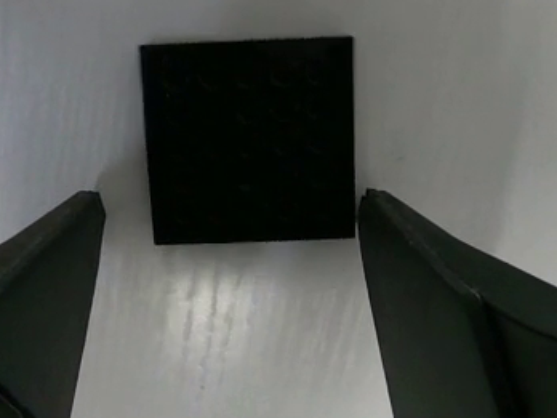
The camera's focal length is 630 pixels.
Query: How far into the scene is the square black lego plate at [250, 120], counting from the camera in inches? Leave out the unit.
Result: 5.6
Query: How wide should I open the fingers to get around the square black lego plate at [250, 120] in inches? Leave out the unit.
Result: 1.8
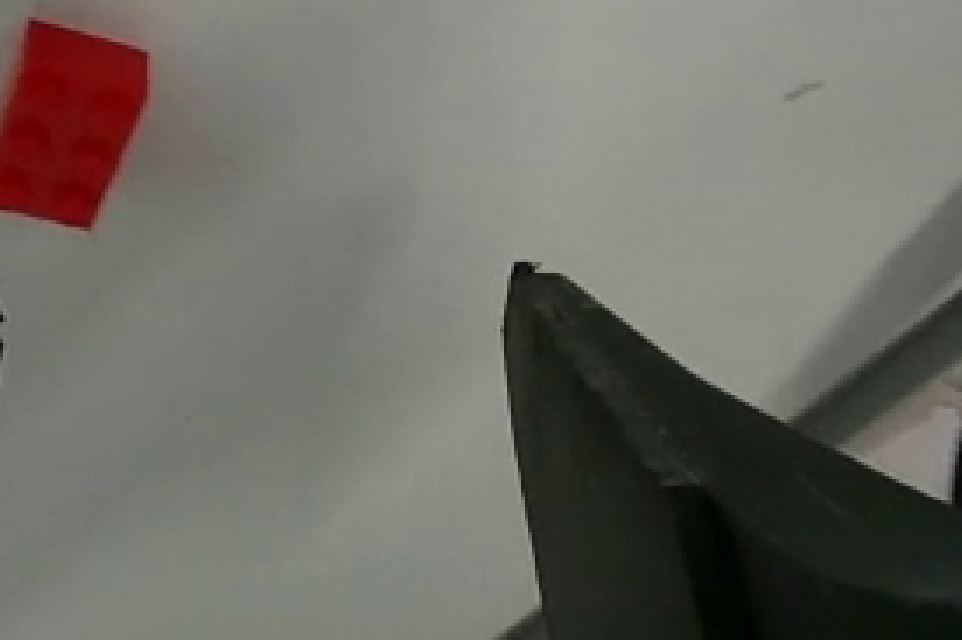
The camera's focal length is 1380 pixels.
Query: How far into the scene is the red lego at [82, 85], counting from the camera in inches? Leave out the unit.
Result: 6.6
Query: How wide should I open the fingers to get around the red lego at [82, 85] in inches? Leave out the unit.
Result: 0.6
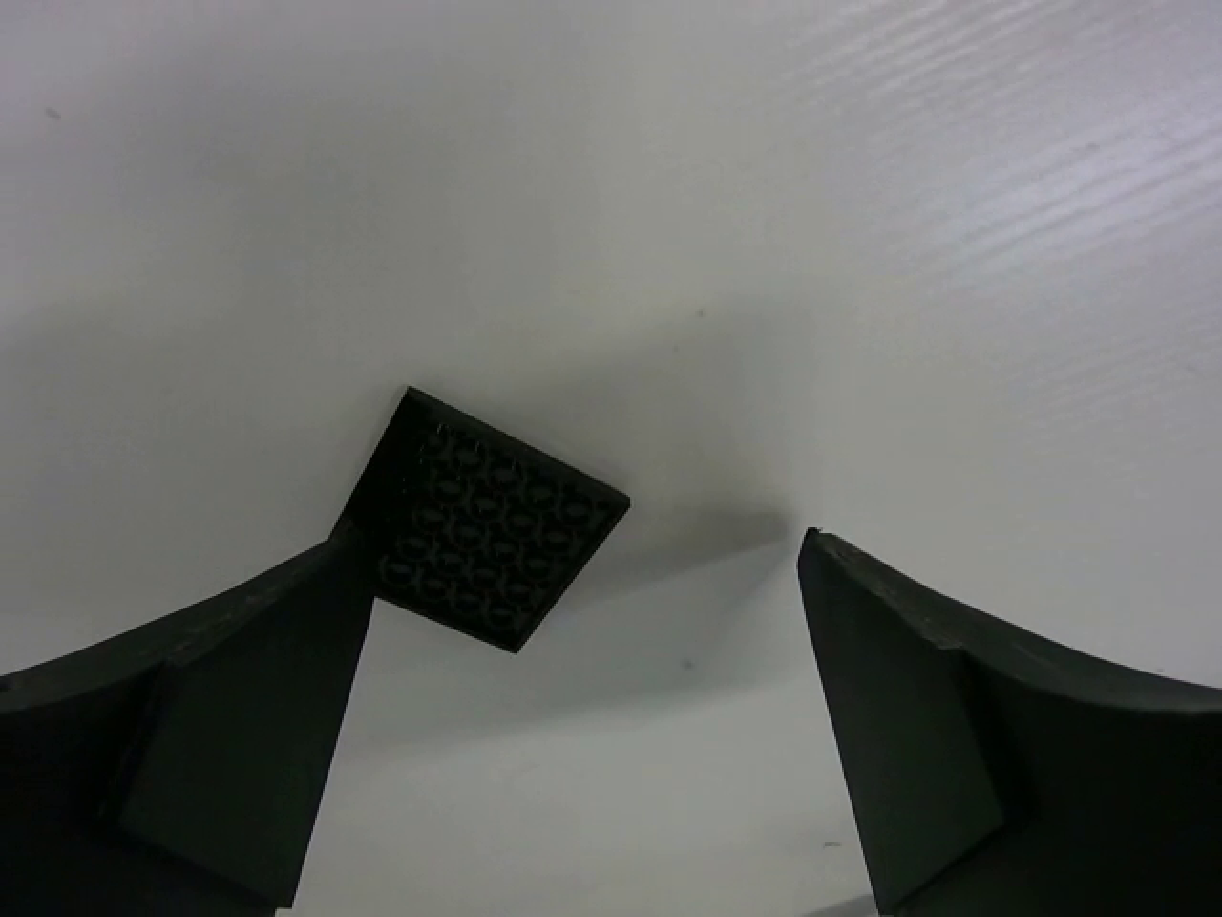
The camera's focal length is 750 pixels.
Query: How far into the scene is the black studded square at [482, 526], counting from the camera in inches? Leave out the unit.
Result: 6.0
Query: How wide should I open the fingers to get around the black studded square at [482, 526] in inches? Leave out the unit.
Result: 1.9
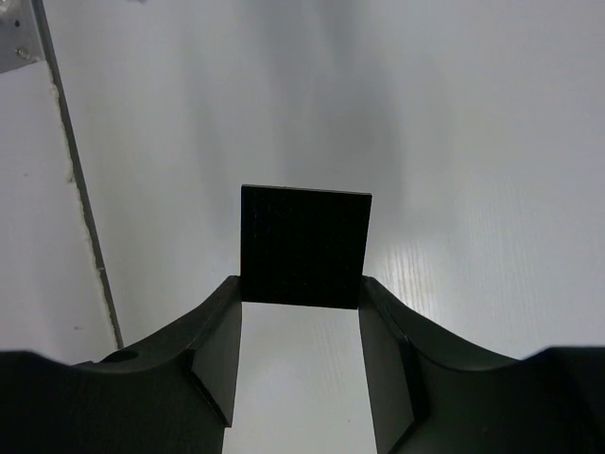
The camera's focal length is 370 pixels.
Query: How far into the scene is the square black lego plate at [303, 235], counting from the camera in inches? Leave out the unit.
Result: 5.6
